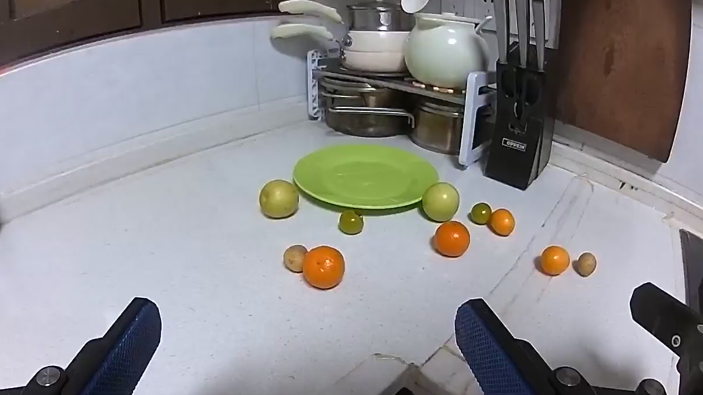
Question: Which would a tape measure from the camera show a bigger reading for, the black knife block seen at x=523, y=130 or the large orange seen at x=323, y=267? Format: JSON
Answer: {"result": "the black knife block"}

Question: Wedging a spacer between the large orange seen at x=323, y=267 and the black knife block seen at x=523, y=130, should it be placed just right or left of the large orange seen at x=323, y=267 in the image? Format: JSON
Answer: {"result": "right"}

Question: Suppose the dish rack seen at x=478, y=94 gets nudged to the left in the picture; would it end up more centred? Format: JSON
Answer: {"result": "yes"}

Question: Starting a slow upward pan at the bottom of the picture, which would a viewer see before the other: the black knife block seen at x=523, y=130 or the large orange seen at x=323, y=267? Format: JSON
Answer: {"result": "the large orange"}

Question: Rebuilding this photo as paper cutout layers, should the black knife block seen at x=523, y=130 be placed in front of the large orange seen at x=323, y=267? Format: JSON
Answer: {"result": "no"}

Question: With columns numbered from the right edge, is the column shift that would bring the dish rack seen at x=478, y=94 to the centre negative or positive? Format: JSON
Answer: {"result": "positive"}

